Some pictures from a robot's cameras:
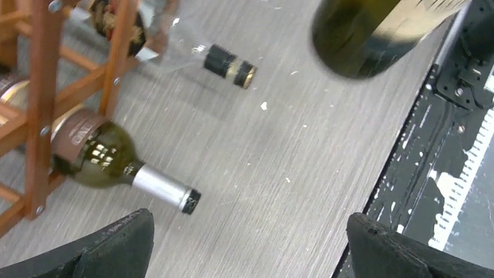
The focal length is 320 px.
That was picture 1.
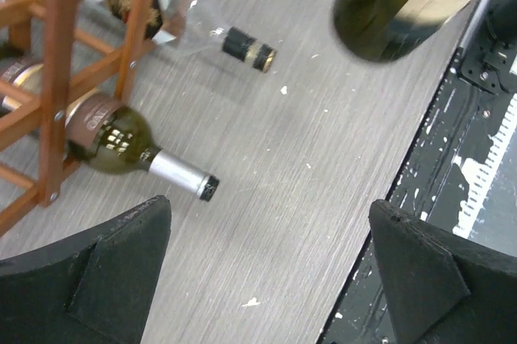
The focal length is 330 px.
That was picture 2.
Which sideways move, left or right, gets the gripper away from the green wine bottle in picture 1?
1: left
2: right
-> 1
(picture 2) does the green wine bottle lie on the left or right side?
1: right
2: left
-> 1
